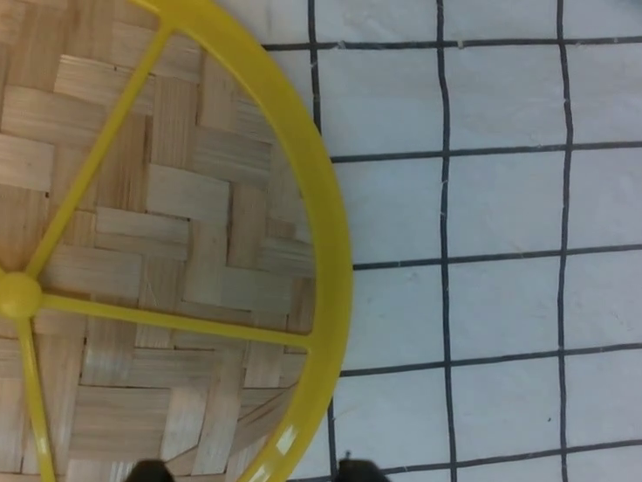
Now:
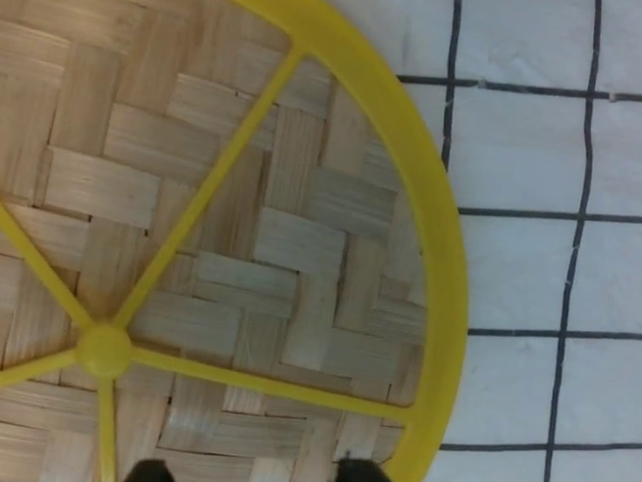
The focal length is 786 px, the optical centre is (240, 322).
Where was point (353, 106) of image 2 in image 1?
[223, 72]
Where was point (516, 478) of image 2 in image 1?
[420, 395]
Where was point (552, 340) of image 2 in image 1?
[436, 268]
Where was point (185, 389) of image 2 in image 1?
[98, 330]
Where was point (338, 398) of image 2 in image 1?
[240, 329]
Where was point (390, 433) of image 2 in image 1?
[294, 359]
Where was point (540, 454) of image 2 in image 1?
[439, 371]
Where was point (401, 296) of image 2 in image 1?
[287, 234]
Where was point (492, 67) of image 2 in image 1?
[348, 29]
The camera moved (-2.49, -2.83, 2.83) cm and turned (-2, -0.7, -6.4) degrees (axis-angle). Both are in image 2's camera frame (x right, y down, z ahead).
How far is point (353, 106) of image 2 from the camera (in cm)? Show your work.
Same point in image 1: (223, 72)
Lens distortion: small
Without the rotation = (223, 72) rotated by (2, 0.7, 6.4) degrees = (262, 42)
Shift in x = 262 - 353 = -91 px
Pixels from centre = 262 - 240 = 22 px
Depth = (focal length · move right - pixels from centre · move ahead) / shift = (786 · (-2.49) - 22 · 2.83) / (-91) = (-1957.14 - 62.26) / (-91) = -2019.4 / (-91) = 22.2 cm
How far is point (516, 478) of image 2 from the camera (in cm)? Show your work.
Same point in image 1: (420, 395)
Lens distortion: small
Without the rotation = (420, 395) rotated by (2, 0.7, 6.4) degrees = (422, 388)
Shift in x = 422 - 516 = -94 px
Pixels from centre = 422 - 240 = 182 px
Depth = (focal length · move right - pixels from centre · move ahead) / shift = (786 · (-2.49) - 182 · 2.83) / (-94) = (-1957.14 - 515.06) / (-94) = -2472.2 / (-94) = 26.3 cm
